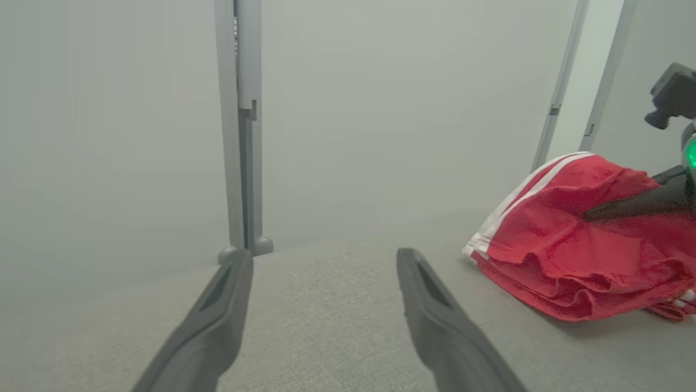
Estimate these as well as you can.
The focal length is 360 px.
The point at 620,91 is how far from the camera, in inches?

42.2 inches

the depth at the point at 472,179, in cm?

104.1 centimeters

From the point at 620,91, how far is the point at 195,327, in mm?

1323 millimeters

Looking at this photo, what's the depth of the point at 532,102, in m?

1.084 meters

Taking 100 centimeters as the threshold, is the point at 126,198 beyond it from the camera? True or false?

false

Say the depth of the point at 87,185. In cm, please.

49.7 centimeters

